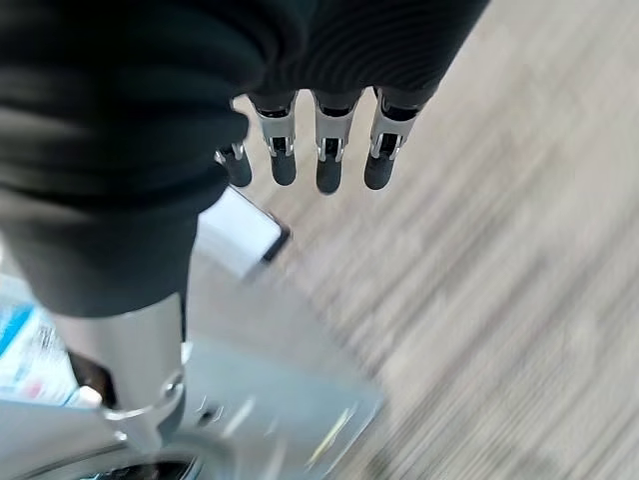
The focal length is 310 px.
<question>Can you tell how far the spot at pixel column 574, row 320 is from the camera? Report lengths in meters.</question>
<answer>I'd estimate 0.559 m.</answer>
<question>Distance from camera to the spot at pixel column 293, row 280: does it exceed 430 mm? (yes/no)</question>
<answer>yes</answer>
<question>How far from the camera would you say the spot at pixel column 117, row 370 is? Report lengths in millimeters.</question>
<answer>The depth is 156 mm.</answer>
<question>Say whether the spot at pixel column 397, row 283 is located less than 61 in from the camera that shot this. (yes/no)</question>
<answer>yes</answer>
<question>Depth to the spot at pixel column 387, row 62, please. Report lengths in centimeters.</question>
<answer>The camera is 7.5 cm from the spot at pixel column 387, row 62.</answer>
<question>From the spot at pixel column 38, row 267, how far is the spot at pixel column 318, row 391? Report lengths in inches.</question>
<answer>approx 18.5 in</answer>
